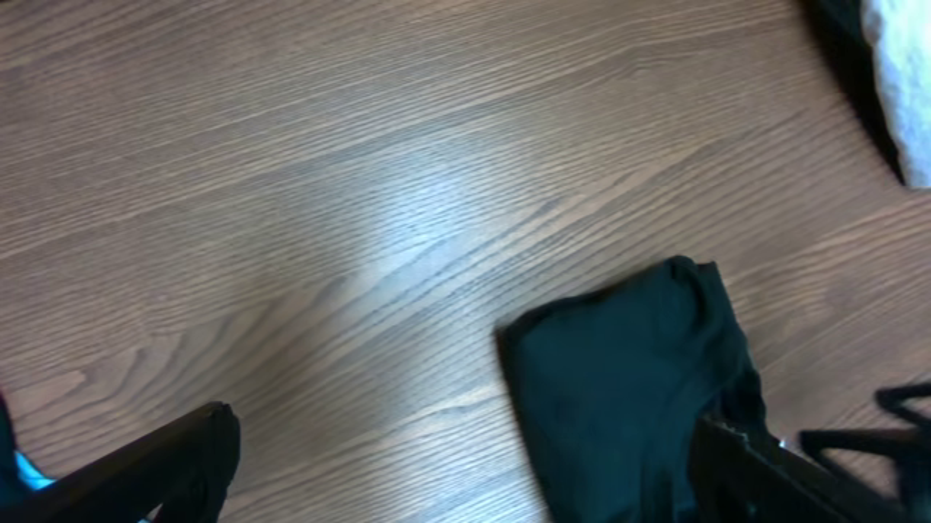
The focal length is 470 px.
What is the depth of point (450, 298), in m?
0.38
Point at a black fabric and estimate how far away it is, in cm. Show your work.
Position in the image: (626, 358)
Opposite edges: (527, 445), (751, 361)
Size in the image = √((751 − 527)² + (445 − 361)²) = 239 px
Actual size ≈ 19.7 cm
Depth = focal length × actual size ÷ size in the image = 470 × 19.7 ÷ 239 = 38.7 cm
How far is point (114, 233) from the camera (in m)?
0.33
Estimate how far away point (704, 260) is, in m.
0.42
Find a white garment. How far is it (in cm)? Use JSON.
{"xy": [904, 87], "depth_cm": 40.9}
